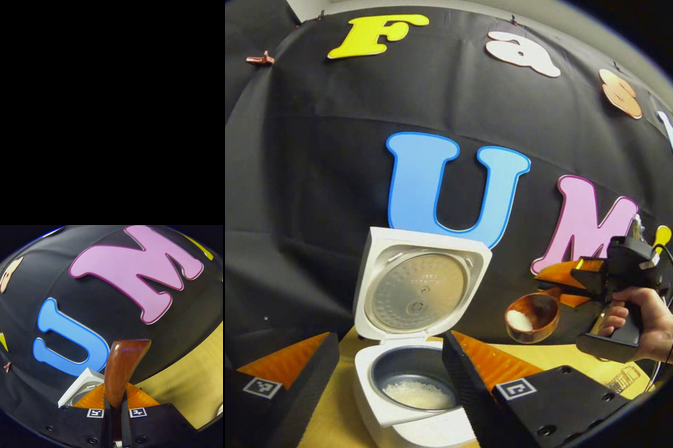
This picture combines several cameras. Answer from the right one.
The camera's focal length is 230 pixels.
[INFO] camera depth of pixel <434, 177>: 49.6 cm
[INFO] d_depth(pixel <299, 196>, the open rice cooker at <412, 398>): 16.9 cm
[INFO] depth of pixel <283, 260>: 51.2 cm
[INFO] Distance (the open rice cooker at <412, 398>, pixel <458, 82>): 81.4 cm
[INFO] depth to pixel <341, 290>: 58.6 cm
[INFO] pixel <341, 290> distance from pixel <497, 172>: 56.9 cm
